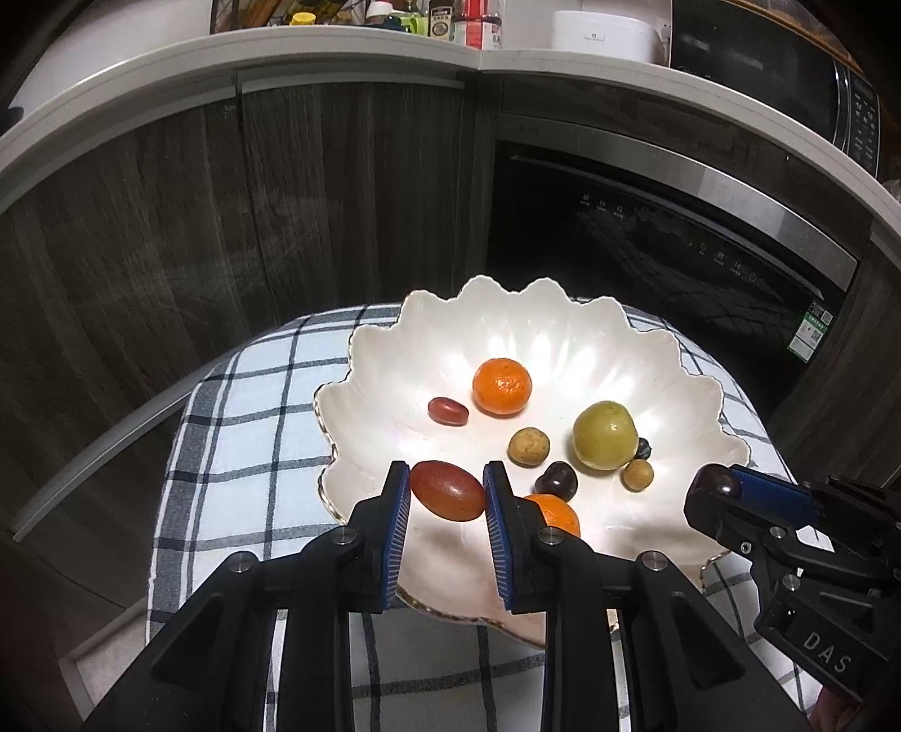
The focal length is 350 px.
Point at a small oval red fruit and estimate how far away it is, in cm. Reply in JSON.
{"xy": [445, 489], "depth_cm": 11.2}
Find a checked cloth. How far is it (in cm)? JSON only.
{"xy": [248, 456], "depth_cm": 22.7}
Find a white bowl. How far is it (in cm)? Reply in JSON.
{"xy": [583, 354], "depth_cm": 29.2}
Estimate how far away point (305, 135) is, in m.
0.304
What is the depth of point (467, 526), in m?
0.198
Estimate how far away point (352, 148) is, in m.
0.359
